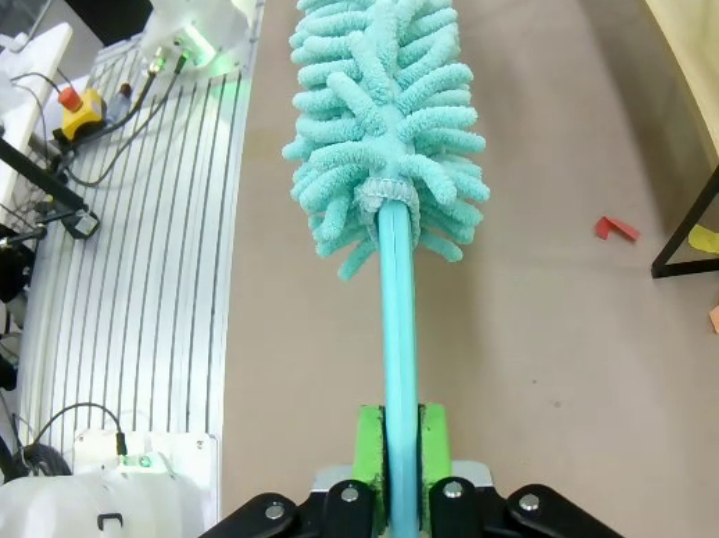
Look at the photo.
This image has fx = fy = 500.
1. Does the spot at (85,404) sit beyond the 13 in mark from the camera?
yep
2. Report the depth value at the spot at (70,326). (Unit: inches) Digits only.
27.5
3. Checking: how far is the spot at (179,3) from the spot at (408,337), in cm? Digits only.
79.1
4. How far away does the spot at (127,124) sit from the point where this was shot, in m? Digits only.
0.829
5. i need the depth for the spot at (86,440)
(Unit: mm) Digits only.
610
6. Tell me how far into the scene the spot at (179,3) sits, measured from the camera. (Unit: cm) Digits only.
70.8
